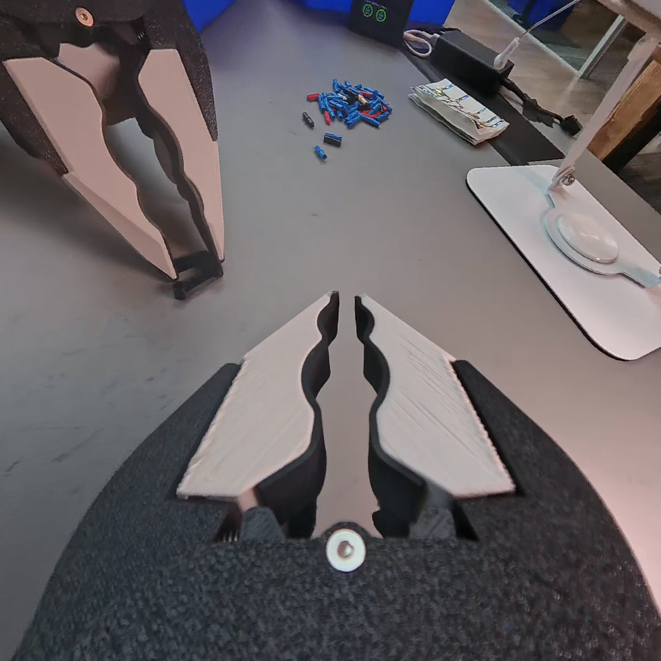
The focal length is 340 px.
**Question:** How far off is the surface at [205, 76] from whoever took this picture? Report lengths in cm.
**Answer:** 17.8 cm

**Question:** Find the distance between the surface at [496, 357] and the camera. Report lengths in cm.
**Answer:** 22.6 cm

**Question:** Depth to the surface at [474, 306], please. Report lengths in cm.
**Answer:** 24.5 cm

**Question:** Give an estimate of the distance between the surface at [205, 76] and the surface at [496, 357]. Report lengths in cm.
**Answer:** 23.5 cm

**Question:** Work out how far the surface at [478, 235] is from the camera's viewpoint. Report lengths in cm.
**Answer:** 29.2 cm

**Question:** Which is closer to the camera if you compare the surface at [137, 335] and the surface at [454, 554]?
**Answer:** The surface at [454, 554]

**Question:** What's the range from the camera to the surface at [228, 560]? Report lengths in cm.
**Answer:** 5.1 cm

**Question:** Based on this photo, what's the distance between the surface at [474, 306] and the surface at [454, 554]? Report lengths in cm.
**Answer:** 22.0 cm

